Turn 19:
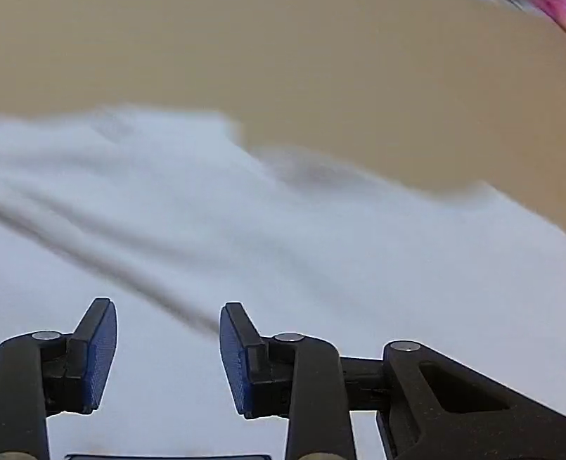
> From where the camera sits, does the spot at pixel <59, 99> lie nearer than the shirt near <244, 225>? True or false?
False.
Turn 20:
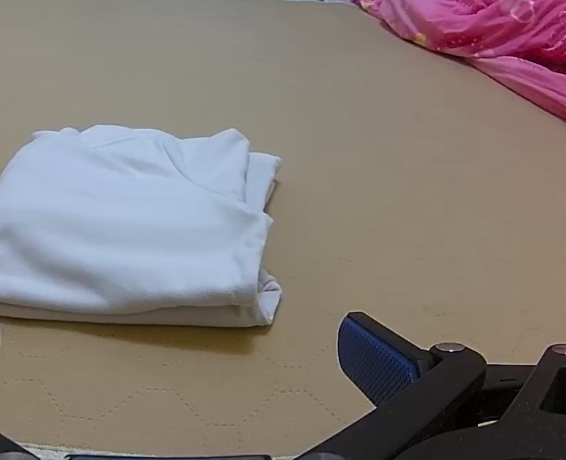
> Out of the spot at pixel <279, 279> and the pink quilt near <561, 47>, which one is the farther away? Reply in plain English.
It's the pink quilt near <561, 47>.
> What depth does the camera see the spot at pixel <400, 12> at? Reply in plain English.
Roughly 128.4 centimetres from the viewpoint.
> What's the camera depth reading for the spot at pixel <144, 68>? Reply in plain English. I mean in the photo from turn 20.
Roughly 87.8 centimetres from the viewpoint.
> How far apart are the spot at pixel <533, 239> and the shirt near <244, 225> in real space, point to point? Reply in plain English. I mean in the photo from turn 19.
Close to 22.6 centimetres.
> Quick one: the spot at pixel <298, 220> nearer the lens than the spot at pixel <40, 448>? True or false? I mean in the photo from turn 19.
False.
